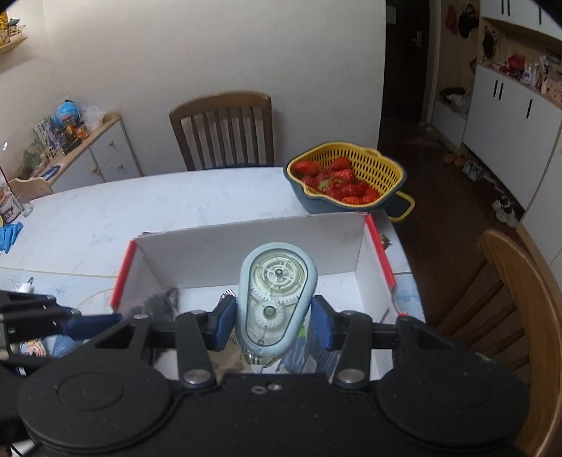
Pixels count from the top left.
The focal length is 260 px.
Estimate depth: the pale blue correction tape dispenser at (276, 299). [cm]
Roughly 14.3cm
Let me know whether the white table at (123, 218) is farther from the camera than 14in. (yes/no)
Yes
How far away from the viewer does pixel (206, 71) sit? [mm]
Roughly 956mm
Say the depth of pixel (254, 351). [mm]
Roughly 126mm
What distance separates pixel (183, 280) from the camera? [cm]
Roughly 34.4cm
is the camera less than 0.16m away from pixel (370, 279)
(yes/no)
No
